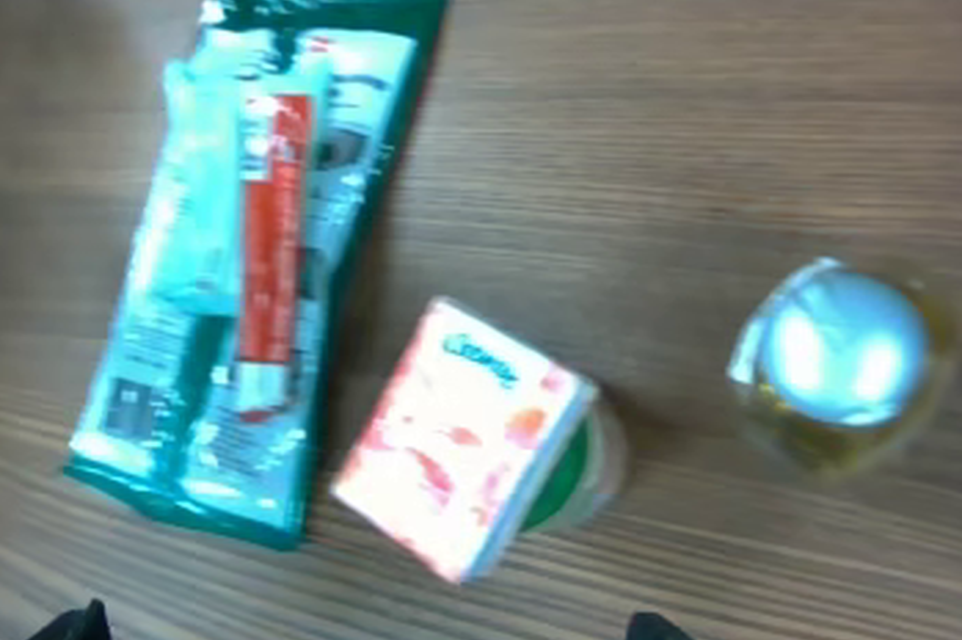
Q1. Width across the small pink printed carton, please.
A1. 2.2 inches

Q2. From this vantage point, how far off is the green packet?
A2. 17.0 inches

